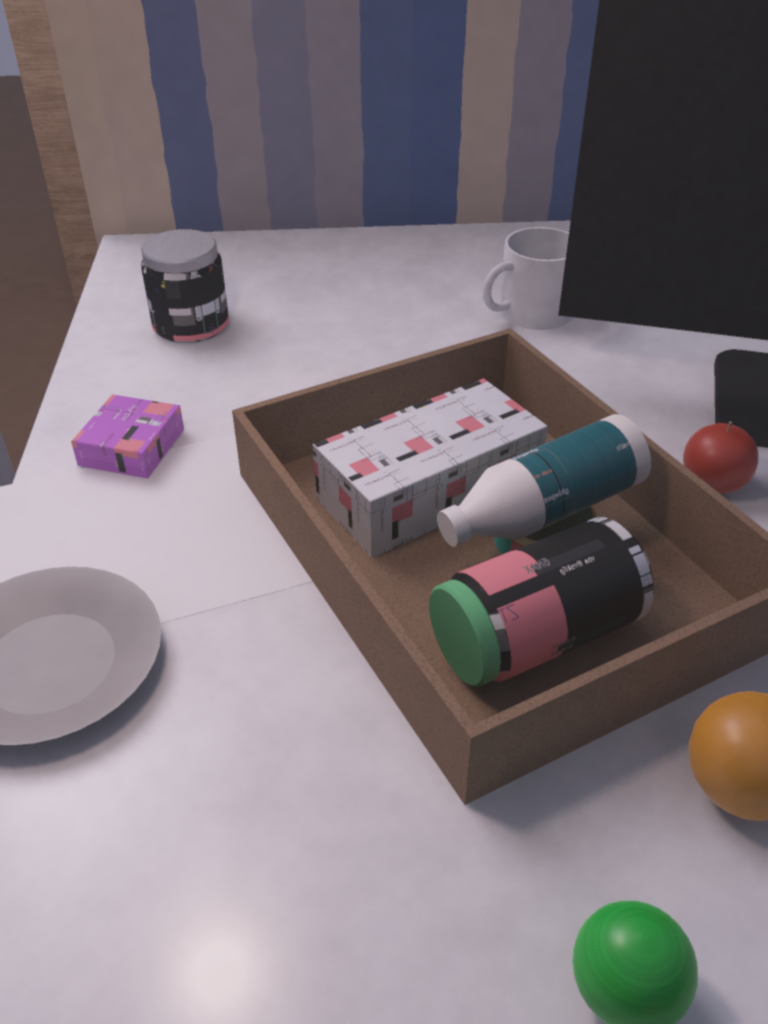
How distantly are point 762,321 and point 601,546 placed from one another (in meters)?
0.381

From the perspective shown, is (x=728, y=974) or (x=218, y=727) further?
(x=218, y=727)

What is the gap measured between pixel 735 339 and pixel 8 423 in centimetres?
198.6

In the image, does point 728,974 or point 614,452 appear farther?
point 614,452

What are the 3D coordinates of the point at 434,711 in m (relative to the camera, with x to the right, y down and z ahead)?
(0.033, 0.132, 0.626)

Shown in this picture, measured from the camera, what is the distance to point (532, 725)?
61.2 centimetres

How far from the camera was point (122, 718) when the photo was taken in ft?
2.255

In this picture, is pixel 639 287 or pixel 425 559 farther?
pixel 639 287

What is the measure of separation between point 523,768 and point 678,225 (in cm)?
53.9

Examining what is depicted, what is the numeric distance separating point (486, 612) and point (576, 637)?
0.251 feet

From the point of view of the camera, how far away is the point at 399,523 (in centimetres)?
80.2

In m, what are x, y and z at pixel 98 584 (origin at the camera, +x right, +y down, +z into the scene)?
(-0.231, 0.059, 0.767)

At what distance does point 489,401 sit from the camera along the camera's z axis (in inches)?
34.31

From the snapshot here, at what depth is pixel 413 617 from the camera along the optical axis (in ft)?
2.480

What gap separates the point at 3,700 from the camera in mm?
694

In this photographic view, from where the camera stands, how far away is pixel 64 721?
0.668 meters

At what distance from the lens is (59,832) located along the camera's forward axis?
0.619 m

